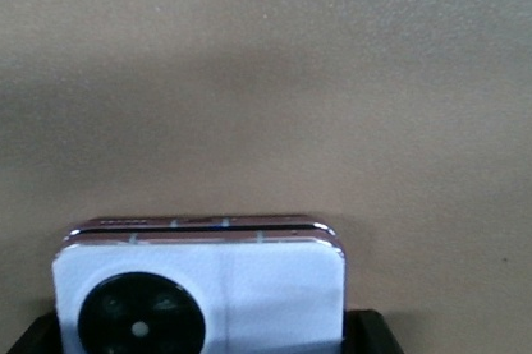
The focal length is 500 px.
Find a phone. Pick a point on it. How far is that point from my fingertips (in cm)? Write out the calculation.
Where the fingertips would meet: pixel (210, 322), depth: about 16.4 cm
Phone: pixel (202, 322), depth: about 12.0 cm
Ahead = object depth - fingertip depth = 12.0 - 16.4 = -4.4 cm
Right of the fingertips: about 0.1 cm
Down from the fingertips: about -1.6 cm
Distance = sqrt(ahead^2 + right^2 + down^2) = sqrt((-4.4)^2 + 0.1^2 + (-1.6)^2) = 4.7 cm
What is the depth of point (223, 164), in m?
0.130
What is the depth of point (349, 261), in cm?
13.6
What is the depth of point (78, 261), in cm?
11.8
